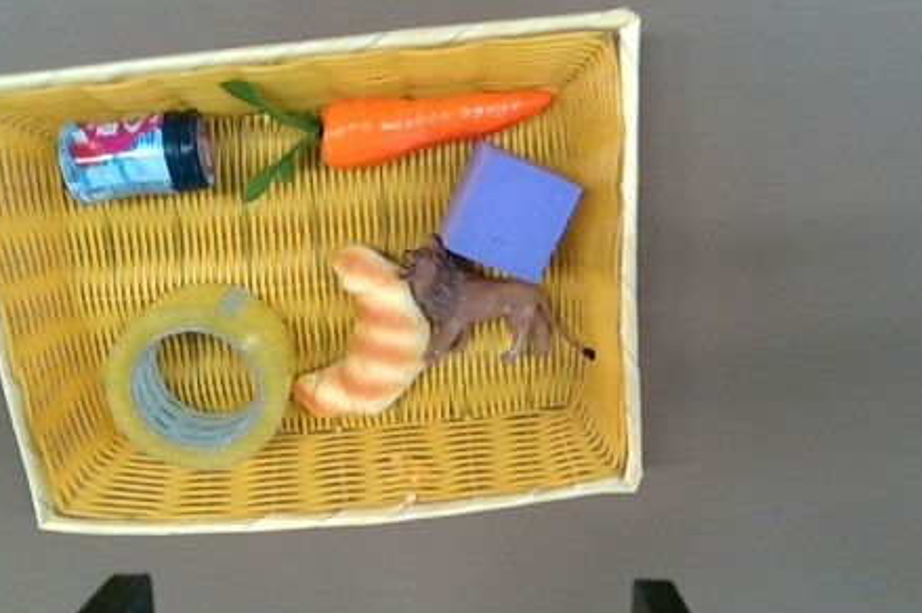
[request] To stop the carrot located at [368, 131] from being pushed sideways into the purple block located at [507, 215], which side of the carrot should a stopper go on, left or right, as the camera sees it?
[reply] Right
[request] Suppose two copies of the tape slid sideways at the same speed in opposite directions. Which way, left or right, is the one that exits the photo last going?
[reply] Right
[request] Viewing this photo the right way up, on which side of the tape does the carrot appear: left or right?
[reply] Right
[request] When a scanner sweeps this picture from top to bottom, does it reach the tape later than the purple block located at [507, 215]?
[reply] Yes
